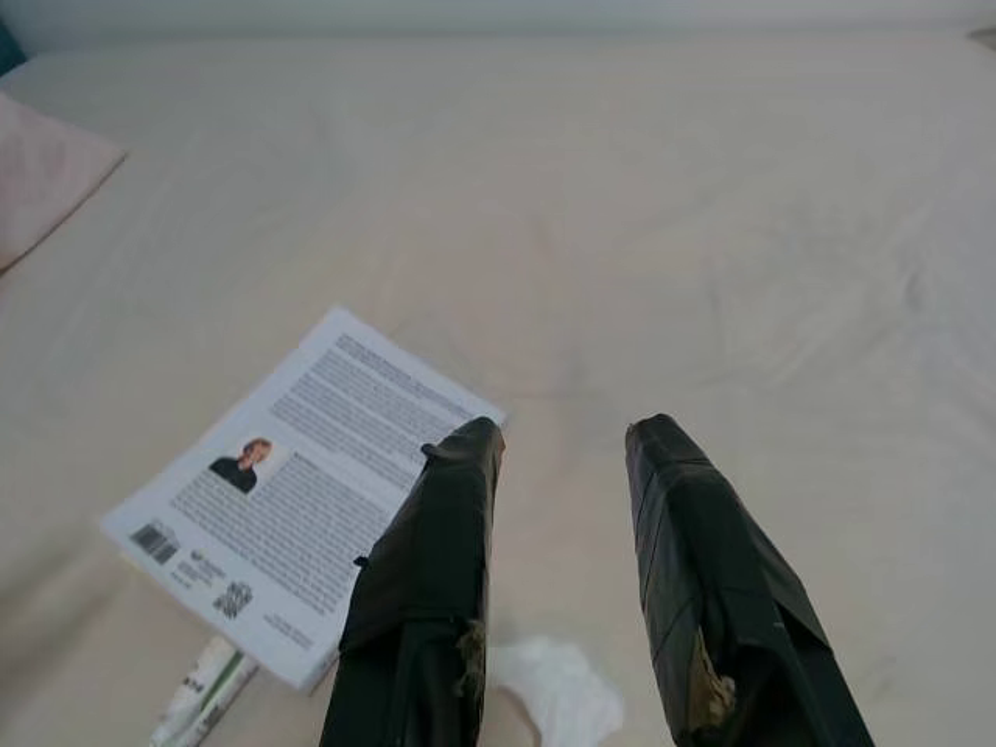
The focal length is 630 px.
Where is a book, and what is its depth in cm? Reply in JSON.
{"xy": [304, 489], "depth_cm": 36.5}
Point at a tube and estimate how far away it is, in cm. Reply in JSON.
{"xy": [199, 688], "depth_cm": 31.5}
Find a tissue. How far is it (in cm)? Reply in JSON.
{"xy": [553, 688], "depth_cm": 30.5}
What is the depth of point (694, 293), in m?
0.482
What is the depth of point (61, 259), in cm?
59.2
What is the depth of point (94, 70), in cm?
84.9
